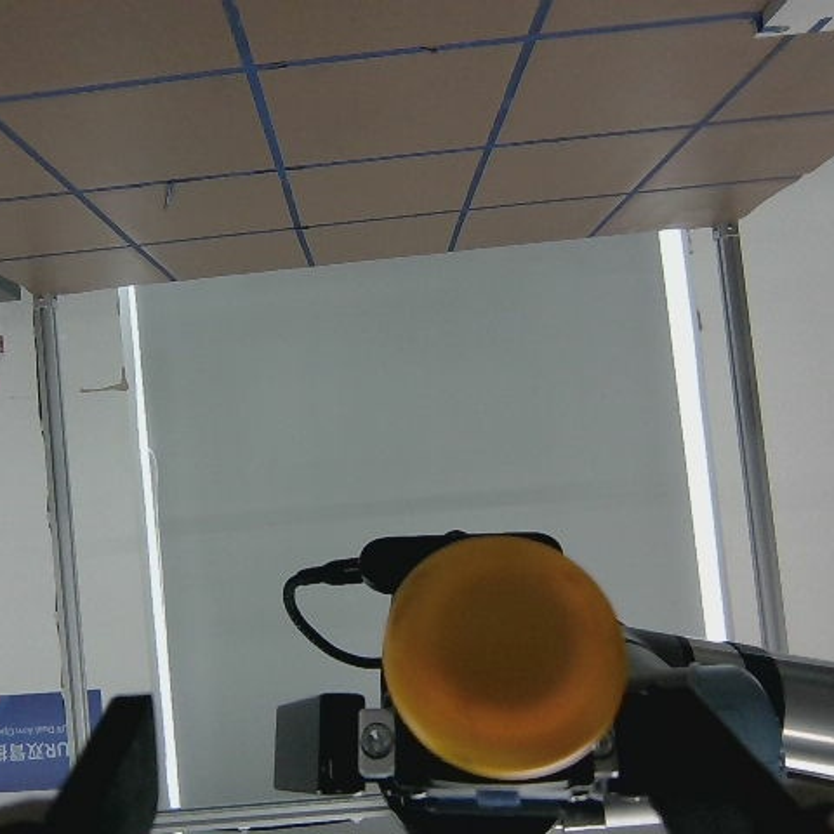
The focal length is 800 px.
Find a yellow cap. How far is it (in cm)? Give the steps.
Pixel: (504, 655)
Edges: (415, 569), (591, 745)
Size in the image = sqrt((591 - 415)**2 + (745 - 569)**2) = 249 px
Physical size ~ 3.8 cm
Depth = focal length * physical size / size in the image = 800 * 3.8 / 249 = 12.2 cm
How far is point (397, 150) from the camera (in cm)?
90.4
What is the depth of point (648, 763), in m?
0.15
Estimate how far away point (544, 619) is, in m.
0.13
